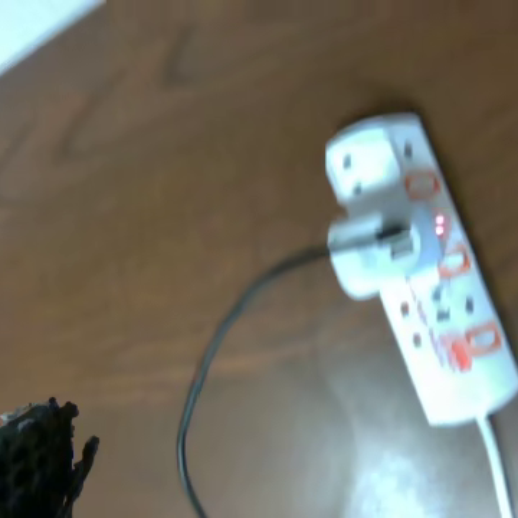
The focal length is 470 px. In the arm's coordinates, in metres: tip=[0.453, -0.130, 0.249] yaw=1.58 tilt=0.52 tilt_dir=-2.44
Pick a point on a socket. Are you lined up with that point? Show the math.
Socket: at (435, 274)
Spot straight below the gripper: (407, 298)
Gap right in the image ≈ 0.017 m
Gap up in the image ≈ 0.017 m
Image right, in the arm's axes = (cos(yaw), sin(yaw)) = (cos(1.58), sin(1.58)) = (-0.009, 1.000)
Image up, in the arm's axes = (-sin(yaw), cos(yaw)) = (-1.000, -0.009)
Move = gap right × image right + gap up × image up = 0.017 × (-0.009, 1.000) + 0.017 × (-1.000, -0.009) = (-0.017, 0.017) m
Target = tip + move = (0.453, -0.130) + (-0.017, 0.017) = (0.436, -0.113) m
Length of the move = √((-0.017)² + 0.017²) = 0.024 m
Lined up (within 0.02 m)? 0.024 ≥ 0.02, so no
